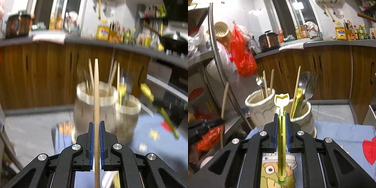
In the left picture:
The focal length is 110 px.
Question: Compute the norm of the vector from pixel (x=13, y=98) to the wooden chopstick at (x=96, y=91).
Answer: approx. 108.7 centimeters

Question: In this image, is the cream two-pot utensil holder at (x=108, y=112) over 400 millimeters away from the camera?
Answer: no

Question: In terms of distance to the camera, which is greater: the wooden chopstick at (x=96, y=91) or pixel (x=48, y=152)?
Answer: pixel (x=48, y=152)

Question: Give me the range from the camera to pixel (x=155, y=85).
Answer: approx. 65.6 centimeters

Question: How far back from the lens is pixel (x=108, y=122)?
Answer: approx. 21.2 centimeters

